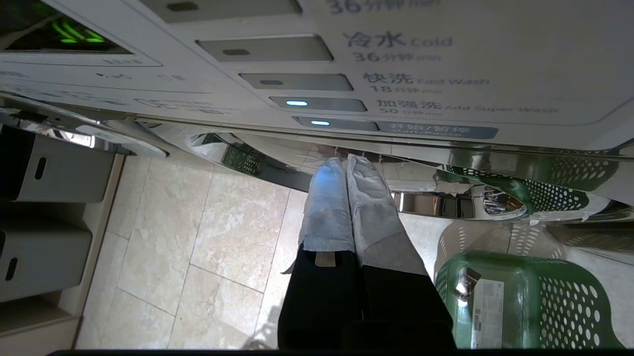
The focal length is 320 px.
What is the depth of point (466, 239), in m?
0.888
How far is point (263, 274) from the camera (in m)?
1.099
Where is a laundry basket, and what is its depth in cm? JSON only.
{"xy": [527, 302], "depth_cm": 80.4}
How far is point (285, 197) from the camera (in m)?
1.113
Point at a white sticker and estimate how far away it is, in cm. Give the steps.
Position in the image: (489, 288)
Edges: (473, 313), (502, 314)
Span in pixels = √((502 − 473)² + (314 − 313)²) = 29 px
Physical span ≈ 7.2 cm
Depth = focal length × physical span ÷ span in pixels = 320 × 7.2 ÷ 29 = 79.4 cm
